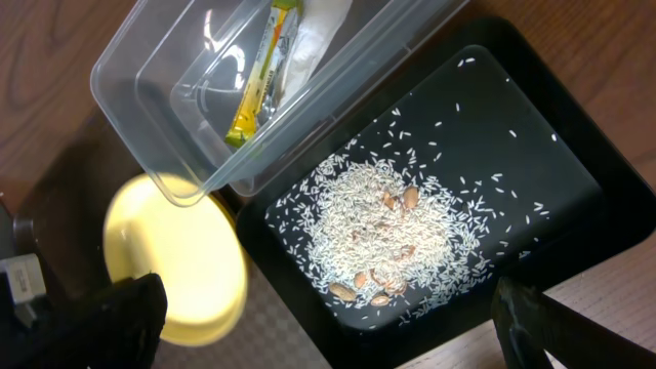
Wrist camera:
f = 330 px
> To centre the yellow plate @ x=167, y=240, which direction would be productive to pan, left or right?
left
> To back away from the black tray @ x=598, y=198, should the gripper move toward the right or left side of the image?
left
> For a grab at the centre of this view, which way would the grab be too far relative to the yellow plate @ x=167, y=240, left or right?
right
